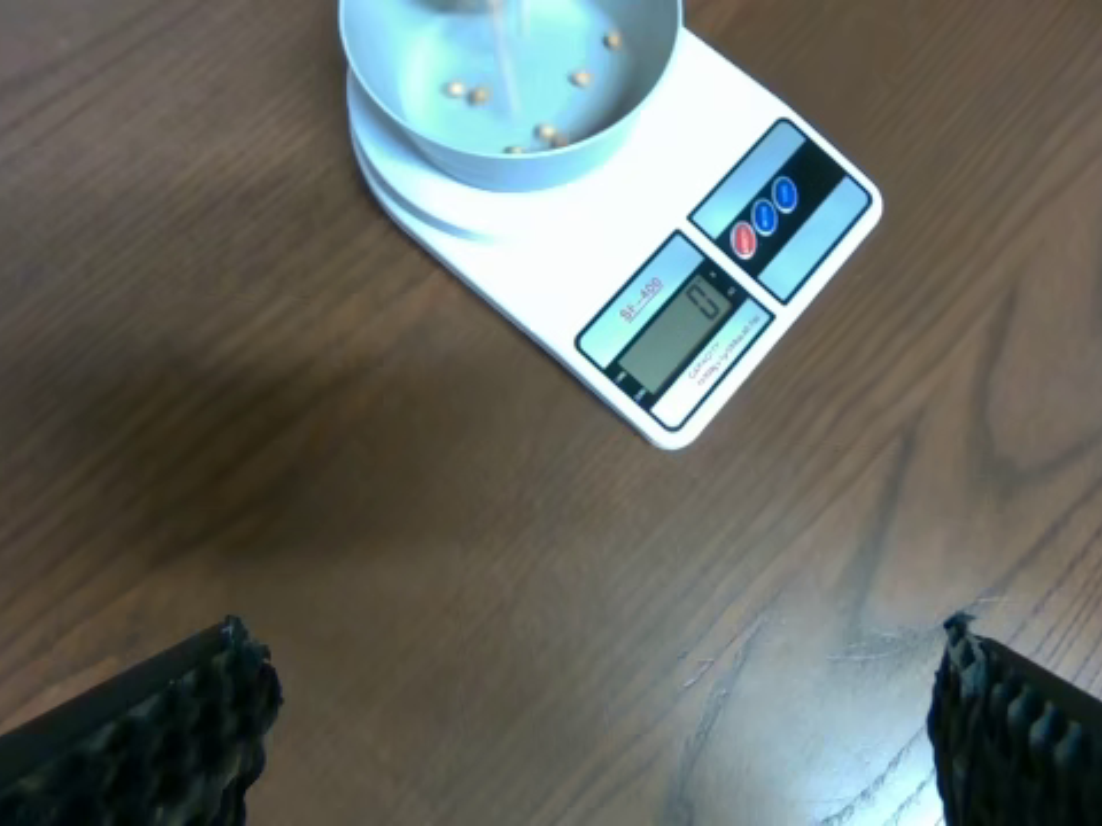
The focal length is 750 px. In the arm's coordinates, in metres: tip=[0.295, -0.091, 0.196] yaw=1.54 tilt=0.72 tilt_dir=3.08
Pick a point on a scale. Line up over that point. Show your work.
Scale: pixel (653, 265)
Spot straight below the gripper: (588, 636)
Offset right in the image ~ 0.023 m
Offset up in the image ~ 0.148 m
Image right, in the arm's axes = (cos(yaw), sin(yaw)) = (cos(1.54), sin(1.54)) = (0.031, 1.000)
Image up, in the arm's axes = (-sin(yaw), cos(yaw)) = (-1.000, 0.031)
Move = offset right * image right + offset up * image up = 0.023 * (0.031, 1.000) + 0.148 * (-1.000, 0.031) = (-0.147, 0.028) m
Target = tip + move = (0.295, -0.091) + (-0.147, 0.028) = (0.148, -0.063) m
Length of the move = sqrt((-0.147)**2 + 0.028**2) = 0.150 m
Lined up before the move (within 0.02 m)? 0.150 >= 0.02, so no
